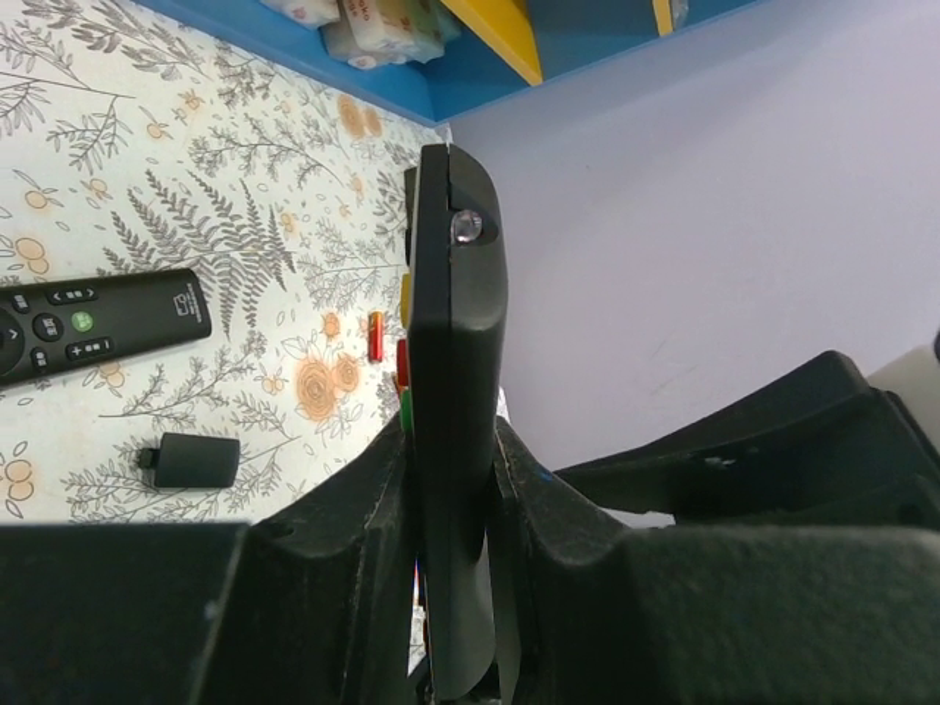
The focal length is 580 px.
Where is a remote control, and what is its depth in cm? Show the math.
Pixel: (60, 326)
Endpoints: (88, 279), (107, 361)
Size in the image = sqrt((107 - 88)^2 + (361 - 279)^2) = 84 px
Actual size: about 3.7 cm
Depth = focal length * actual size / size in the image = 580 * 3.7 / 84 = 25.5 cm
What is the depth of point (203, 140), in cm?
35.2
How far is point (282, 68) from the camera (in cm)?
43.8
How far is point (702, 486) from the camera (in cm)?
22.8
